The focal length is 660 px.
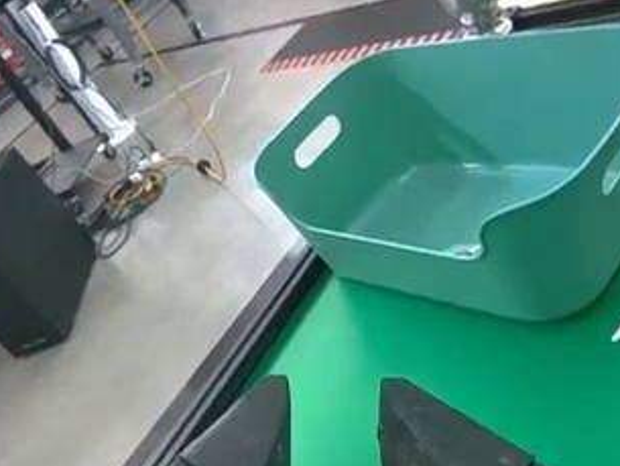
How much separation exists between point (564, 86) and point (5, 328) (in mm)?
2345

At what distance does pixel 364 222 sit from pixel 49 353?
7.032 feet

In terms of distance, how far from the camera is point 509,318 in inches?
18.16

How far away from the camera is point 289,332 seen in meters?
0.556

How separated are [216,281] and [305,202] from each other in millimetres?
1764

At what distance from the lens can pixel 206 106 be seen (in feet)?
11.863

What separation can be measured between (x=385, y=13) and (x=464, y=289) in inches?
124.92

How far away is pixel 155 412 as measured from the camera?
1.904 m

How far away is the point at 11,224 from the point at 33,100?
4.237ft

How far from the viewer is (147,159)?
132.64 inches

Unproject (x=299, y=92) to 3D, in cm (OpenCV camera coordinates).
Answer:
(-5.4, -65.9, 319.6)

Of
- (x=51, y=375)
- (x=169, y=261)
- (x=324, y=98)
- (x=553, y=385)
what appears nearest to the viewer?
(x=553, y=385)

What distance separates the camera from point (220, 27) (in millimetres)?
4575

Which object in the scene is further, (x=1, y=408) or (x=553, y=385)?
(x=1, y=408)

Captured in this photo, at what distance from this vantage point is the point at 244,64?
3.856 metres

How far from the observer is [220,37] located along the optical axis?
14.531ft

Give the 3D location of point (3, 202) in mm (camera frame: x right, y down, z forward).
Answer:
(-1147, -113, 2413)

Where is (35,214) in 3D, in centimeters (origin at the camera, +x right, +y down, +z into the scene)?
(-108.8, -7.2, 256.5)

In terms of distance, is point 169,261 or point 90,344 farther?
point 169,261

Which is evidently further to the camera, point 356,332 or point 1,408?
point 1,408

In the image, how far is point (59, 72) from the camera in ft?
11.063

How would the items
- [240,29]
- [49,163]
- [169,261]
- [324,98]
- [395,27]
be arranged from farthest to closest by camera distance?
[240,29], [49,163], [395,27], [169,261], [324,98]

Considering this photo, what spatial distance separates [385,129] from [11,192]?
2.216 meters
